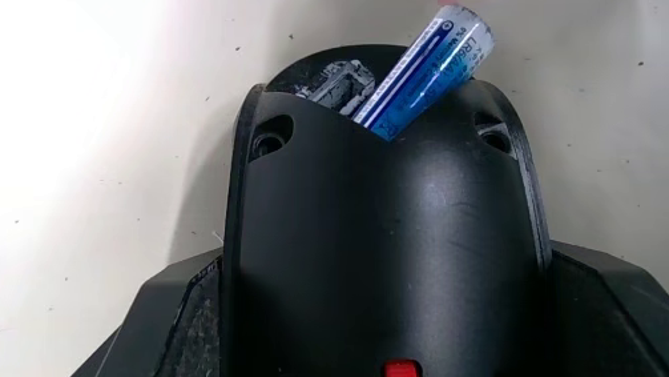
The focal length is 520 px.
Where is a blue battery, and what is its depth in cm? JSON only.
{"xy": [456, 41], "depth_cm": 9.6}
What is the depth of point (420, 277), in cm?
8.4
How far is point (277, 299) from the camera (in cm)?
8.3
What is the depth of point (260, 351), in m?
0.081
